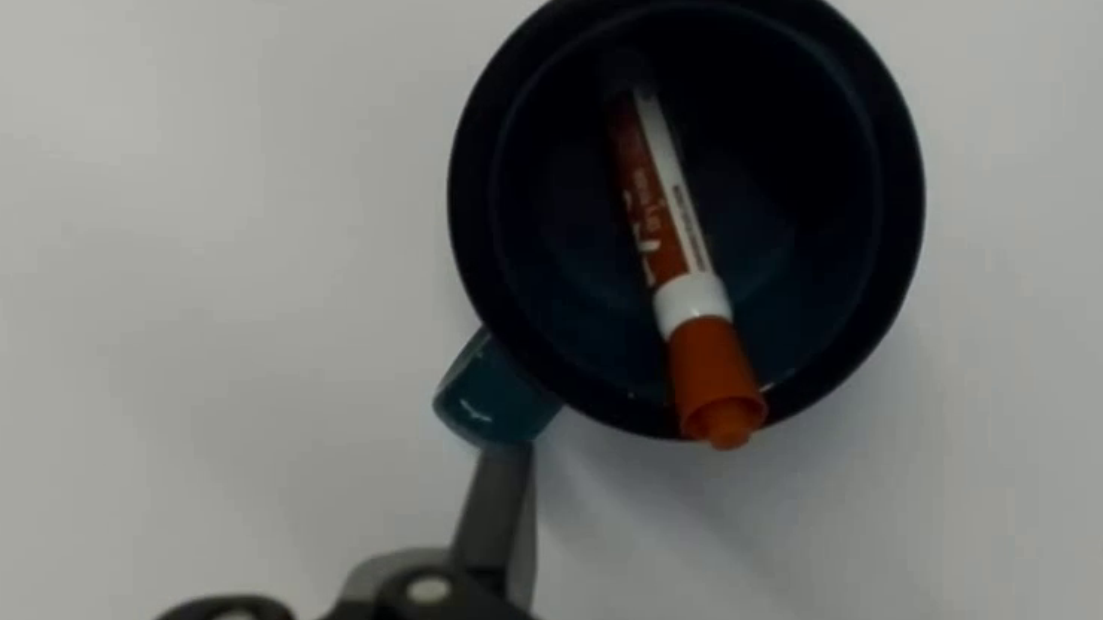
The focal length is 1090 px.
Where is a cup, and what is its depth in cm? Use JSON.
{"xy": [784, 108], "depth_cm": 26.4}
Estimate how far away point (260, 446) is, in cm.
34.2
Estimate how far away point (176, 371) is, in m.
0.34
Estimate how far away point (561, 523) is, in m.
0.35
